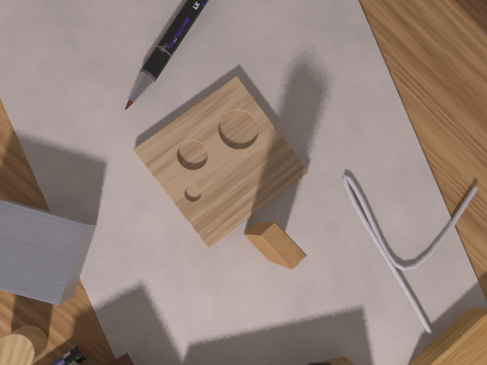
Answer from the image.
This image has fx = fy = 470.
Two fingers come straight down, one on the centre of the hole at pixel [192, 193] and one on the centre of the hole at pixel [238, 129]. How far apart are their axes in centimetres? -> 7.3 cm
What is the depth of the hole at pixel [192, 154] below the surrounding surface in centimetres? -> 0.5 cm
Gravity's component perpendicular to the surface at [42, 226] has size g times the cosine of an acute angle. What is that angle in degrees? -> 0°
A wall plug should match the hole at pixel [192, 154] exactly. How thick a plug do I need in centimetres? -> 2.8 cm
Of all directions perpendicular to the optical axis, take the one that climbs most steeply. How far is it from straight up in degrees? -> 82°
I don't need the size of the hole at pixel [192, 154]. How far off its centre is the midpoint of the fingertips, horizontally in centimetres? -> 12.5 cm
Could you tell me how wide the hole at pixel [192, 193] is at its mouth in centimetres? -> 1.5 cm
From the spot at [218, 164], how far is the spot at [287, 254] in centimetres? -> 13.3 cm
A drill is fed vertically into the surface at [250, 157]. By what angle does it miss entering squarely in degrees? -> 0°
